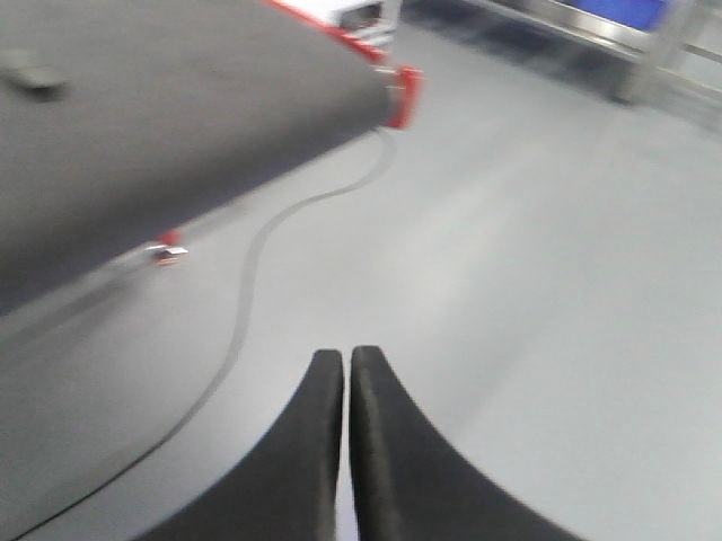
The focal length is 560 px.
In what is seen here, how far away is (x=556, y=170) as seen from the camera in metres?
2.12

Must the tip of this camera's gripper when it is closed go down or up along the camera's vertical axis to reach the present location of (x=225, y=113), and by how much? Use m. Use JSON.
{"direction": "up", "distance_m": 0.182}

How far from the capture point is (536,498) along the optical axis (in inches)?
45.29

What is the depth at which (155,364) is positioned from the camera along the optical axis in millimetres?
1283

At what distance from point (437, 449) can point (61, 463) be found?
1.23 metres

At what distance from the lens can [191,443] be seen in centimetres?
115.6

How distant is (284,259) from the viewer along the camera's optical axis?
62.34 inches

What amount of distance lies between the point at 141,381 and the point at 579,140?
192.3cm

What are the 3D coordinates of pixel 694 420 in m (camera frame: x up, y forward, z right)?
(-0.419, 1.344, 0.830)

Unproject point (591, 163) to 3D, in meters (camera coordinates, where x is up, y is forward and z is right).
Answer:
(0.319, 2.185, 0.951)

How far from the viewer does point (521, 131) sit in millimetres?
2323

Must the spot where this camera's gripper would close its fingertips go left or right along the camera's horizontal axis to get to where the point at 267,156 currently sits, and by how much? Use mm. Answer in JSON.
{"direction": "left", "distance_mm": 89}

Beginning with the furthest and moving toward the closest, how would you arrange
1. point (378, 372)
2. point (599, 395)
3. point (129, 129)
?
point (599, 395) → point (129, 129) → point (378, 372)

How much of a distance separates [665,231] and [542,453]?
1.06m

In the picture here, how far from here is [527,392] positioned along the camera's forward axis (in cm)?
134.1

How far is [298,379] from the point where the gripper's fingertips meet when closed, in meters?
1.22

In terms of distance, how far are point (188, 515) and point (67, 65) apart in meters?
0.72

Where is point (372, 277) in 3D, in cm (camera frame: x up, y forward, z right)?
(-9.0, 156.8, 7.2)

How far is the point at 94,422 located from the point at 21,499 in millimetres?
183

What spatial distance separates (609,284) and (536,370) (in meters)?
0.45

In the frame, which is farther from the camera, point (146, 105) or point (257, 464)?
point (146, 105)

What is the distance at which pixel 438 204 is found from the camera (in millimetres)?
1870

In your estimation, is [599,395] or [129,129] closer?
[129,129]

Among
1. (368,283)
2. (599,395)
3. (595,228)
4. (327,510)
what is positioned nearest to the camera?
(327,510)

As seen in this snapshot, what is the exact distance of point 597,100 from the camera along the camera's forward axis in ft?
8.61

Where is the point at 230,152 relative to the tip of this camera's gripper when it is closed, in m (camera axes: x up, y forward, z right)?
(0.131, 0.482, -0.126)

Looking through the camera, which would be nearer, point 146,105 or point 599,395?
point 146,105
